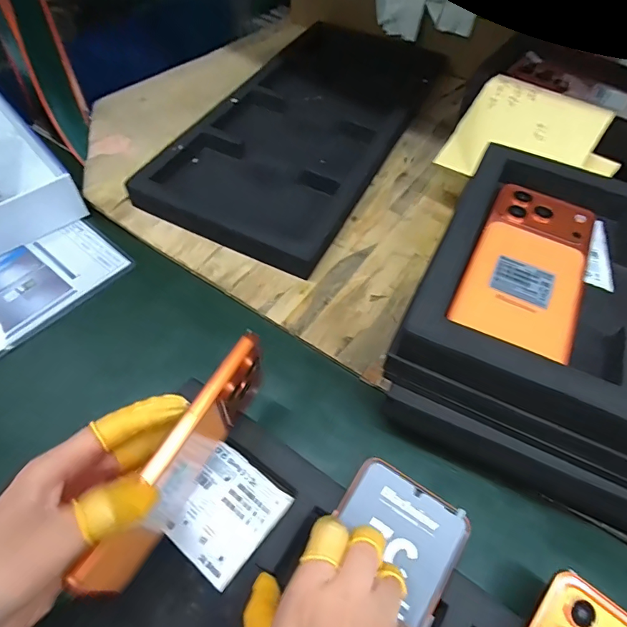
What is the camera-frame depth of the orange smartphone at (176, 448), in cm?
26.8
